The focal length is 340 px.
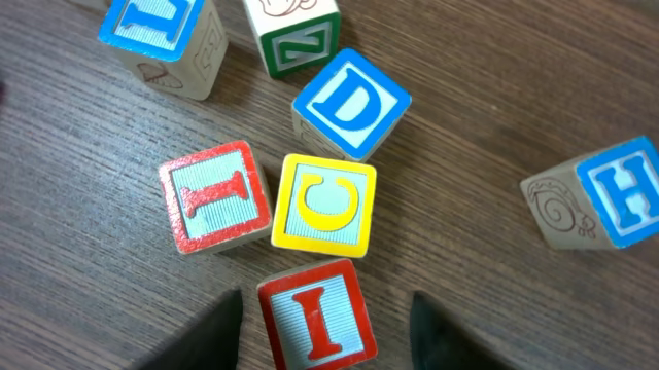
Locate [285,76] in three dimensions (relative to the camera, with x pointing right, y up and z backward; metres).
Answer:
(-0.017, 0.046, -0.143)

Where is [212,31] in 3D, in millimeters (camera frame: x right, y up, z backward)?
(-43, 58, -126)

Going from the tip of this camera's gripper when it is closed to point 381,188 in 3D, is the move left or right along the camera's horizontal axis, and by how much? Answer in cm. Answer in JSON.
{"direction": "right", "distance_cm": 2.3}

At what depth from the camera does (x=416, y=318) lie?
8.7 centimetres

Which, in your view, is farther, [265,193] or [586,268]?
[586,268]

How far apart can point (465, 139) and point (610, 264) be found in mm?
77

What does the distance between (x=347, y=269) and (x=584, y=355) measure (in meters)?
0.106

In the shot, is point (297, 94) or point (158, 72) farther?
point (297, 94)

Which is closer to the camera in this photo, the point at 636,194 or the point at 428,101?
the point at 636,194

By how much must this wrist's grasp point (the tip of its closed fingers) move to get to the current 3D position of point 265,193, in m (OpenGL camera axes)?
(-0.019, 0.032, -0.010)

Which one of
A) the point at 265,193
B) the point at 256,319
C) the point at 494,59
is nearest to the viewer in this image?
the point at 265,193

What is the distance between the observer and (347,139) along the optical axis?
4.24 inches

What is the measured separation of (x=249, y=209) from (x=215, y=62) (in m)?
0.070

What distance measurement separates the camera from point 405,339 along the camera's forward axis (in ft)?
0.414

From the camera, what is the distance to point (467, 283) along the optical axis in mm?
131

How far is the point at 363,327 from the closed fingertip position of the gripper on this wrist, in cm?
1.4

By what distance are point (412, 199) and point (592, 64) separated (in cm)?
10.7

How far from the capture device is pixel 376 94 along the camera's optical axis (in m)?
0.111

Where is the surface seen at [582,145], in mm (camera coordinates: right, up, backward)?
(111, 17, -144)

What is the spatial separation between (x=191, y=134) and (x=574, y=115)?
0.543ft

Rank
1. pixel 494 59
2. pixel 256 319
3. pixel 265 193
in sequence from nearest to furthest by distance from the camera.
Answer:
1. pixel 265 193
2. pixel 256 319
3. pixel 494 59

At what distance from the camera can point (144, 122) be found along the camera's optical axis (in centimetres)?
13.7

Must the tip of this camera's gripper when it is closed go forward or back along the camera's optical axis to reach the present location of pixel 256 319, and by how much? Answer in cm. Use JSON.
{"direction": "forward", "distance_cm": 3.0}

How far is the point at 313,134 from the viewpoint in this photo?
0.379ft

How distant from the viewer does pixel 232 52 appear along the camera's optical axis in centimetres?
14.4

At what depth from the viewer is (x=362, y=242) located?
0.335 ft
